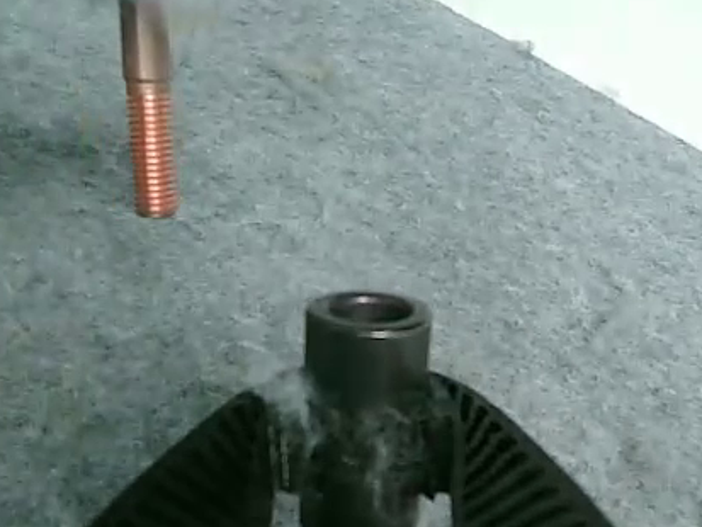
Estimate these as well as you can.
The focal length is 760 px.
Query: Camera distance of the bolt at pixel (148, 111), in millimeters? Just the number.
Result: 166
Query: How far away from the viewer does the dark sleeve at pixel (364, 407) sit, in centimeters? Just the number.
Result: 11.0
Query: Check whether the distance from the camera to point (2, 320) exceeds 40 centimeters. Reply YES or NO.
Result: NO
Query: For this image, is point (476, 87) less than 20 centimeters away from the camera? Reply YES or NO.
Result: NO
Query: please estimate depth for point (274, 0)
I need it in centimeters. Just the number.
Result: 45.6
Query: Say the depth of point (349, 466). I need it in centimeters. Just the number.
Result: 11.1
